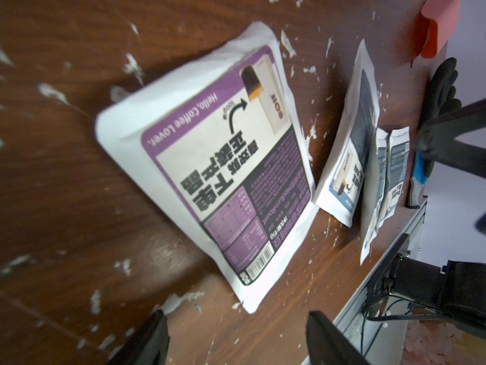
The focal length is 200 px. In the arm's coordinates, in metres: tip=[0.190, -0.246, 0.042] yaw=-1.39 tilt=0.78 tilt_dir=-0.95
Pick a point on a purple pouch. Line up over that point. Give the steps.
Purple pouch: pixel (212, 164)
Spot straight below the gripper: (208, 291)
Gap right in the image ~ -0.005 m
Gap up in the image ~ 0.064 m
Image right, in the arm's axes = (cos(yaw), sin(yaw)) = (cos(-1.39), sin(-1.39)) = (0.180, -0.984)
Image up, in the arm's axes = (-sin(yaw), cos(yaw)) = (0.984, 0.180)
Move = gap right * image right + gap up * image up = -0.005 * (0.180, -0.984) + 0.064 * (0.984, 0.180) = (0.062, 0.016) m
Goal = tip + move = (0.190, -0.246) + (0.062, 0.016) = (0.252, -0.230) m
Length of the move = sqrt(0.062**2 + 0.016**2) = 0.064 m
Lined up before the move (within 0.02 m)? 0.064 >= 0.02, so no
